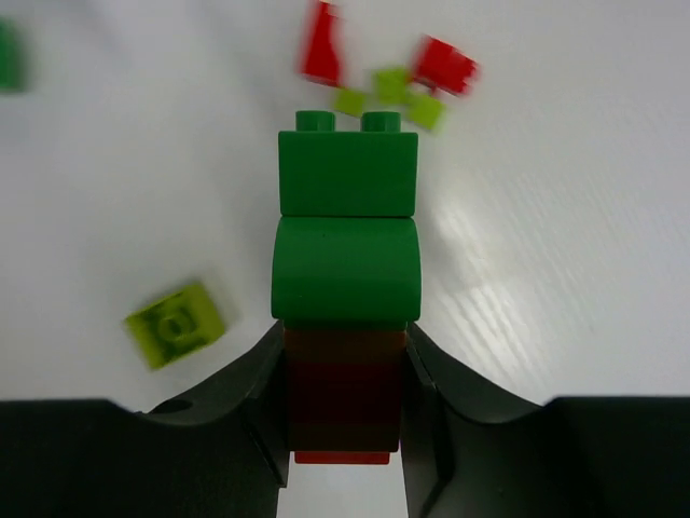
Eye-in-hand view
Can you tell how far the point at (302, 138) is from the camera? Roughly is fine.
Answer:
Close to 0.09 meters.
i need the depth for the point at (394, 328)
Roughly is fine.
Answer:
Close to 0.10 meters.
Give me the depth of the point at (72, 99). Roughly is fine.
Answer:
That's 0.23 meters.
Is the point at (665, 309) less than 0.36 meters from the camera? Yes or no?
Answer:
yes
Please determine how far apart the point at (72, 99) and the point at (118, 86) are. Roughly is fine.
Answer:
0.03 meters or so.
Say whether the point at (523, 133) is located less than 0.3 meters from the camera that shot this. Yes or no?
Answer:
yes
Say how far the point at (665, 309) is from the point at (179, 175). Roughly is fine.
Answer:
Estimated: 0.26 meters.
